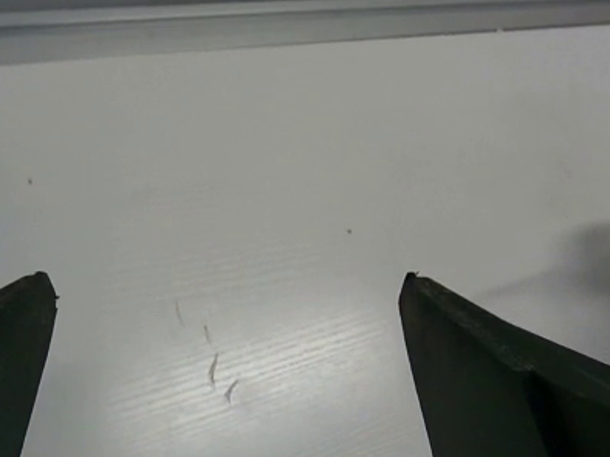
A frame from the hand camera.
Please tell me whether point (541, 270) or point (28, 298) is farther from the camera.
Answer: point (541, 270)
Report the depth value at point (185, 411). (in inches) Digits only.
Answer: 13.8
How much distance separates the camera from point (157, 54) (inches)? Digits only.
Answer: 16.8
How far is point (437, 110) from where the picture was taken (inches)? Digits only.
Answer: 20.1
Of point (167, 450) and point (596, 160), which is a longer way from the camera?
Answer: point (596, 160)
Estimate the distance that separates point (185, 411) and point (157, 54). (in inches) Digits only.
Answer: 9.7
